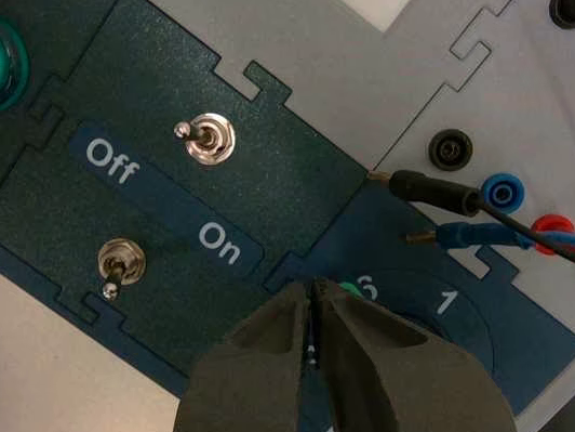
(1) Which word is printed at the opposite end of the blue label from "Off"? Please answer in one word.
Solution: On
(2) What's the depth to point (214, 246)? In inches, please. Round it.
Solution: 6
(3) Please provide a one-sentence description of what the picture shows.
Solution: A dark gripper is positioned over a board of interlocking panels with metal toggle switches, coloured sockets, and black and blue cable plugs.
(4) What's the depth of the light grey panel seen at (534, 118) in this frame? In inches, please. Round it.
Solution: 6
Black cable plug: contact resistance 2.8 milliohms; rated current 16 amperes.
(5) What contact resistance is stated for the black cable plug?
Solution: 2.8 milliohms
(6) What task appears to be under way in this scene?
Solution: The gripper appears to be operating the controls on a task board.
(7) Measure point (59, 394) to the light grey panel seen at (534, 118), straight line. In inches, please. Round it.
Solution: 11
